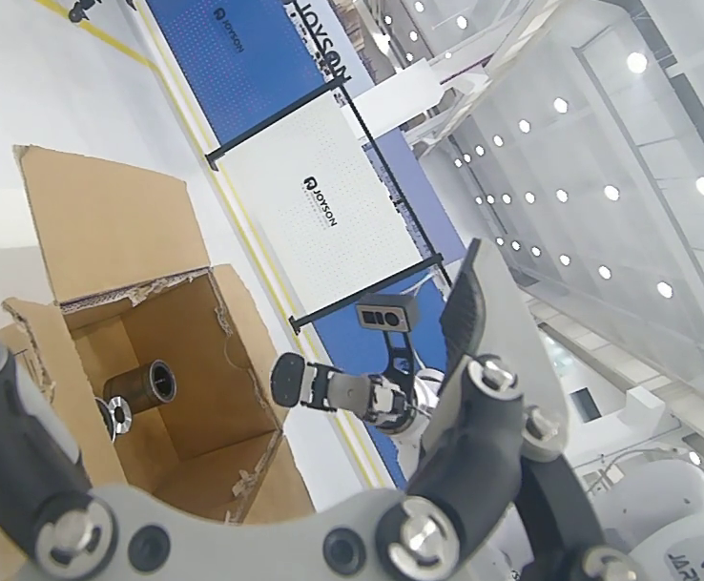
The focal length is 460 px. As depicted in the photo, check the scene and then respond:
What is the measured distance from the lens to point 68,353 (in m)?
0.29

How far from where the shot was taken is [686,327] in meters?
7.09

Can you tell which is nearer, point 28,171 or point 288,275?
point 28,171

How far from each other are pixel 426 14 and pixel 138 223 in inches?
298.03

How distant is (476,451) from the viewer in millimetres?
79

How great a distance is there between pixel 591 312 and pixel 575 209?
5.756 ft

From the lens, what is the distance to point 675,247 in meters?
6.26

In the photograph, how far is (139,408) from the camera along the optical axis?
53.5 cm

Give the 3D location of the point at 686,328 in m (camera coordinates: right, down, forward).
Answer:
(4.458, 0.483, 7.091)

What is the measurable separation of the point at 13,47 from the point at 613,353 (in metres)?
8.52

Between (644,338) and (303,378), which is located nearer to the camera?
(303,378)

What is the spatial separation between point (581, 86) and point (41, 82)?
6111 millimetres

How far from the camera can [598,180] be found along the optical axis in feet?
22.15

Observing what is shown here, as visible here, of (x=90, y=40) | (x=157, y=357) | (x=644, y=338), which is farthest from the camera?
(x=644, y=338)

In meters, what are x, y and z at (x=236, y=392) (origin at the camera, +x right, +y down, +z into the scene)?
(-0.152, 0.136, 0.610)

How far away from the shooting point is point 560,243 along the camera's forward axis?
26.368ft

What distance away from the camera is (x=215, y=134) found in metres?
3.21

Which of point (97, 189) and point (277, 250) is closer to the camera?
point (97, 189)

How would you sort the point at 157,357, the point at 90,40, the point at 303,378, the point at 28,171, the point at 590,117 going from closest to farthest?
the point at 28,171 → the point at 303,378 → the point at 157,357 → the point at 90,40 → the point at 590,117

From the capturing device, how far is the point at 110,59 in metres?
2.30

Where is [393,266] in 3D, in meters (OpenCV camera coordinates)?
(0.284, -0.171, 3.349)

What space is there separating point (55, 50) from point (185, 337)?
202.2 cm

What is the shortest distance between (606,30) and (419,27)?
8.415ft
